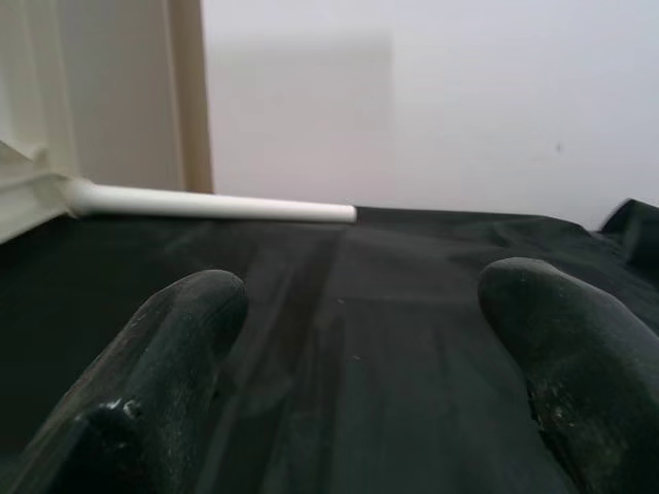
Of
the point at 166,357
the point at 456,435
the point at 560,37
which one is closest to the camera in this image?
the point at 166,357

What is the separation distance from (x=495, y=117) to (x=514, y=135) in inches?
1.30

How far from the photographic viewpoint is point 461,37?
0.508 meters

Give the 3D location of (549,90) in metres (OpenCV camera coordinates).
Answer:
(0.268, -0.186, 0.512)

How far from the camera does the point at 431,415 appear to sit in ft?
0.717

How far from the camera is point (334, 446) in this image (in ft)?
0.644

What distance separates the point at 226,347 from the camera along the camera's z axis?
0.088m

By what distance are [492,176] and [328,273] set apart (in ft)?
0.943

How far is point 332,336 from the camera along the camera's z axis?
11.18 inches

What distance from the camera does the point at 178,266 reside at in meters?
0.385

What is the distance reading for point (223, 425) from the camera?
205 millimetres

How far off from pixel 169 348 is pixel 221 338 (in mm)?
20

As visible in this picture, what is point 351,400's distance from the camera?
0.226 m

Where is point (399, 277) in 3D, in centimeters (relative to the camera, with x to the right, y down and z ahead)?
(6.3, 3.3, 38.6)

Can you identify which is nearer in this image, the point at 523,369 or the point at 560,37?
the point at 523,369

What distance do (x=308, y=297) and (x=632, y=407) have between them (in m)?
0.288

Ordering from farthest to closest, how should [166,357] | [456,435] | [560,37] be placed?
[560,37], [456,435], [166,357]

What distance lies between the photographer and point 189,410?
0.069 meters

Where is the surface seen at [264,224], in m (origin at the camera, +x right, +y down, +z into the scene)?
(-0.083, -0.020, 0.517)

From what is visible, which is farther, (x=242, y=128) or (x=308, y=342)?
(x=242, y=128)

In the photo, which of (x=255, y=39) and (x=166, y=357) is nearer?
(x=166, y=357)

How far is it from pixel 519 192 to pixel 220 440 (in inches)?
19.09

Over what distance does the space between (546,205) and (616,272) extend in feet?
0.449
